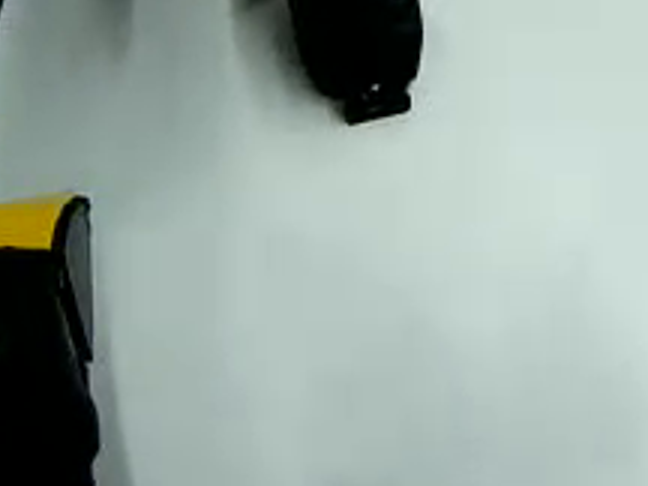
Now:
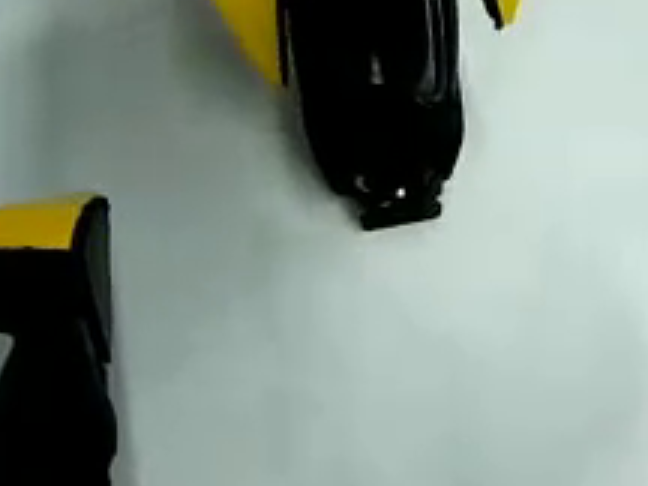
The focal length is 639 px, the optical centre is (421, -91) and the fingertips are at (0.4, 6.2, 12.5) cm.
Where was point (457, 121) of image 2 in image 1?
[417, 24]
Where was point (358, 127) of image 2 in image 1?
[336, 27]
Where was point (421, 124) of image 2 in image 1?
[388, 30]
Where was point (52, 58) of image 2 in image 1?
[65, 57]
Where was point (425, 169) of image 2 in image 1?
[396, 72]
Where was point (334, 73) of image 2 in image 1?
out of view
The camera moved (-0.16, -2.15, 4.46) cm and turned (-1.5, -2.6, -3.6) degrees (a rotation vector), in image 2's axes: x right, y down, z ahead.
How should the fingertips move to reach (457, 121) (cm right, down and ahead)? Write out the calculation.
In image 1: (417, 24)
Lens distortion: small
Without the rotation = (417, 24) rotated by (1.5, 2.6, 3.6) degrees = (439, 7)
Disparity in y = 7 - 121 = -114 px
Pixels from centre = 7 - (-91) = 98 px
Depth = (focal length × move down - pixels from centre × move ahead) / disparity = (639 × (-2.15) - 98 × 4.46) / (-114) = (-1373.85 - 437.08) / (-114) = -1810.93 / (-114) = 15.9 cm
Right of the camera ≈ 0.9 cm
Down from the camera ≈ 5.5 cm
From the fingertips = (right, down, depth) - fingertips = (0.9, 5.5, 15.9) - (0.4, 6.2, 12.5) = (0.5, -0.7, 3.4) cm
Would the fingertips close on that exact spot? no
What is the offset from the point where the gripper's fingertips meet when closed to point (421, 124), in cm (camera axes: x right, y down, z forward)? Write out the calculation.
In image 1: (388, 30)
Lens distortion: small
Without the rotation = (388, 30) rotated by (1.5, 2.6, 3.6) degrees = (410, 11)
Disparity in y = 11 - 124 = -113 px
Pixels from centre = 11 - (-91) = 102 px
Depth = (focal length × move down - pixels from centre × move ahead) / disparity = (639 × (-2.15) - 102 × 4.46) / (-113) = (-1373.85 - 454.92) / (-113) = -1828.77 / (-113) = 16.2 cm
Right of the camera ≈ 0.0 cm
Down from the camera ≈ 5.7 cm
From the fingertips = (right, down, depth) - fingertips = (0.0, 5.7, 16.2) - (0.4, 6.2, 12.5) = (-0.4, -0.5, 3.7) cm
Would the fingertips close on that exact spot? no
